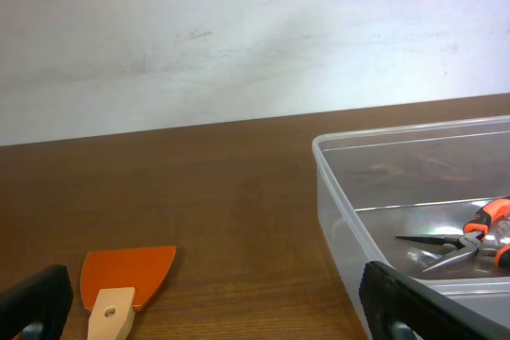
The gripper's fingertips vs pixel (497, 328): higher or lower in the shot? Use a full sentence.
In the shot, the gripper's fingertips appear higher than pixel (497, 328).

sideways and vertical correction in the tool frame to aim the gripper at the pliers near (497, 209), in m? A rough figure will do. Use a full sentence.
The sideways and vertical offset from the gripper's axis to the pliers near (497, 209) is 0.28 meters to the right and 0.10 meters down.

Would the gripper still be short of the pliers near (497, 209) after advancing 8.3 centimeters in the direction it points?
Yes

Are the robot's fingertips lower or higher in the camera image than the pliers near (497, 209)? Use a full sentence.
In the camera image, the robot's fingertips appear lower than the pliers near (497, 209).

